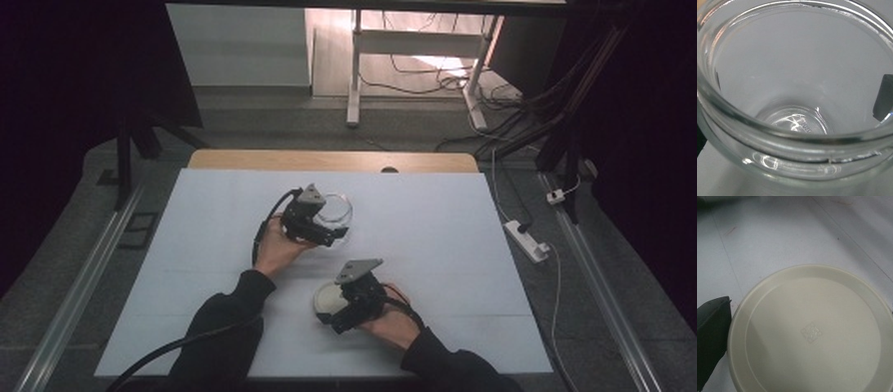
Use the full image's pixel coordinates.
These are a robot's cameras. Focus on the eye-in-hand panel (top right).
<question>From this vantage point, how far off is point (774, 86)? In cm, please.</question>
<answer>15.6</answer>
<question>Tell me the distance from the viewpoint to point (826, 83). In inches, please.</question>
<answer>6.4</answer>
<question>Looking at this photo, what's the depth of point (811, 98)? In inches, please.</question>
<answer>6.4</answer>
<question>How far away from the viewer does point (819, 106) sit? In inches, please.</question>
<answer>6.4</answer>
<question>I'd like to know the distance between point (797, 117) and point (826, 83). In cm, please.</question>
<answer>4.2</answer>
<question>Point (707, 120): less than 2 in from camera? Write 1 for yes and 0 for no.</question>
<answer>0</answer>
